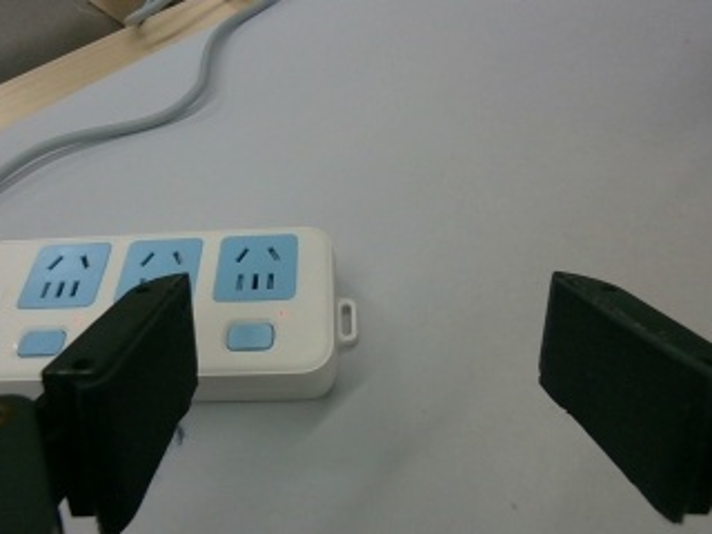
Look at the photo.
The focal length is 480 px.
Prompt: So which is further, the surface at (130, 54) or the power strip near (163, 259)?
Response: The surface at (130, 54).

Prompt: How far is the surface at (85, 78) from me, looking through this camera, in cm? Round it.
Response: Around 39 centimeters.

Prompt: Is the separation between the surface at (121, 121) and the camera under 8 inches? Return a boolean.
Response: False

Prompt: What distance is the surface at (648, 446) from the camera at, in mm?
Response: Around 76 millimeters.

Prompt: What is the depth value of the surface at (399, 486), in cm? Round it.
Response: Around 18 centimeters.

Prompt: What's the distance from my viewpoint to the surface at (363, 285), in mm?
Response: Around 234 millimeters.

